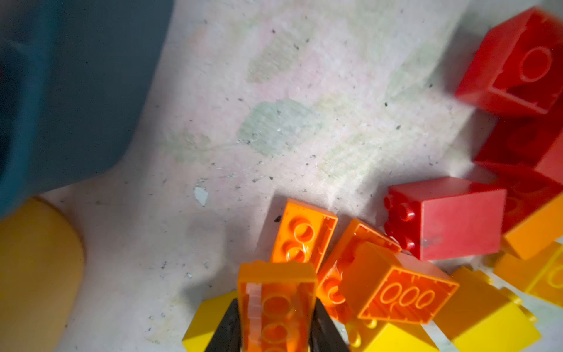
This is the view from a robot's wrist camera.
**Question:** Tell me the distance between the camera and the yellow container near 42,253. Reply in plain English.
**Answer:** The yellow container near 42,253 sits about 4.4 in away.

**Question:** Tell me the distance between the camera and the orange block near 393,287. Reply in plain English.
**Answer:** The orange block near 393,287 sits about 4.2 in away.

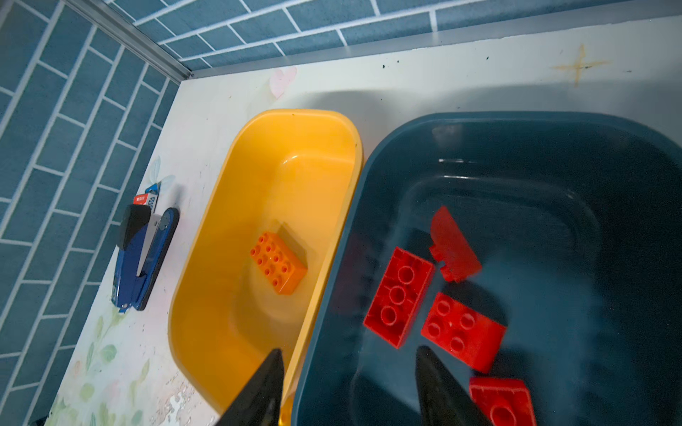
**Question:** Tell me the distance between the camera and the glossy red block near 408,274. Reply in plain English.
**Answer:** The glossy red block near 408,274 sits about 7.4 in away.

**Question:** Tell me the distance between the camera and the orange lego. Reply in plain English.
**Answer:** The orange lego sits about 9.8 in away.

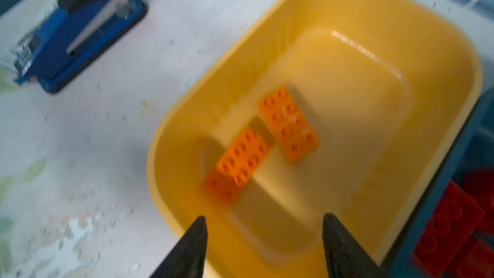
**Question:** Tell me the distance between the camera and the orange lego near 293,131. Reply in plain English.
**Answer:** The orange lego near 293,131 sits about 7.1 in away.

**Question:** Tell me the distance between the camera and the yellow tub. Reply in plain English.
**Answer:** The yellow tub sits about 8.8 in away.

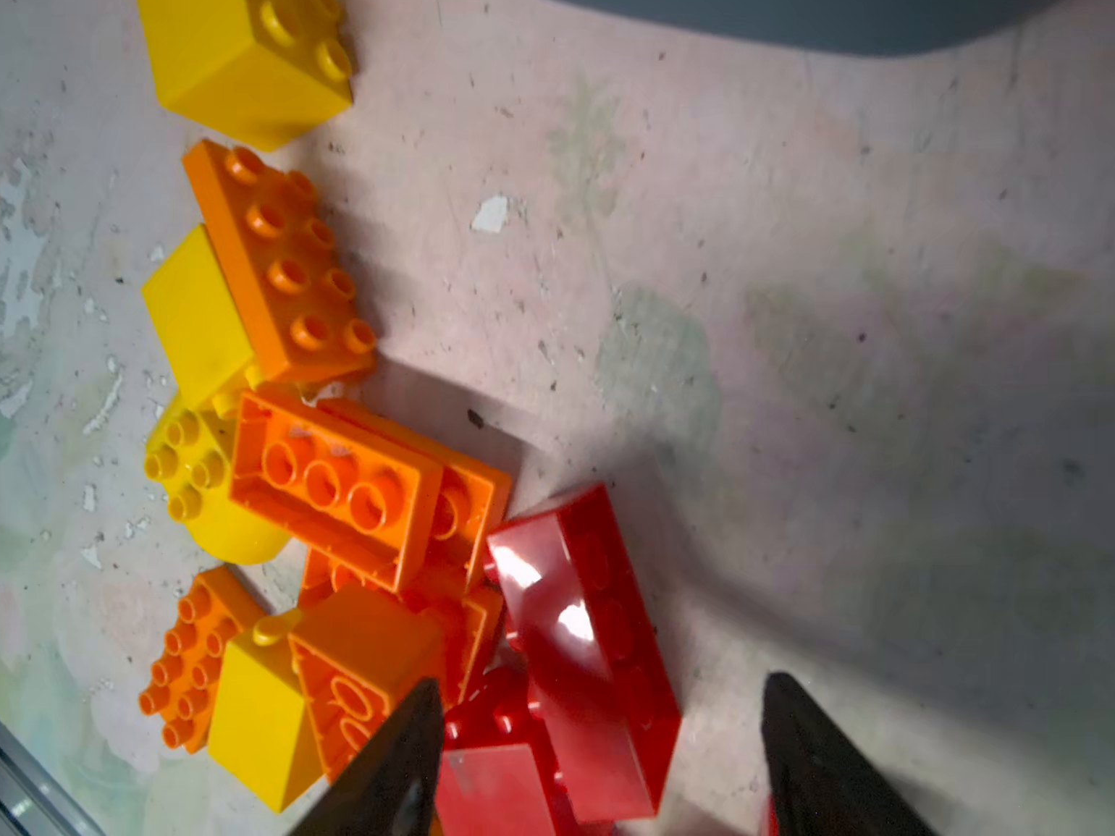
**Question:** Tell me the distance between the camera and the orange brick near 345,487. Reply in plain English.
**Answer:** The orange brick near 345,487 sits about 5.3 in away.

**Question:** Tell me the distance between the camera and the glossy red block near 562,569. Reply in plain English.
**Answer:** The glossy red block near 562,569 sits about 4.2 in away.

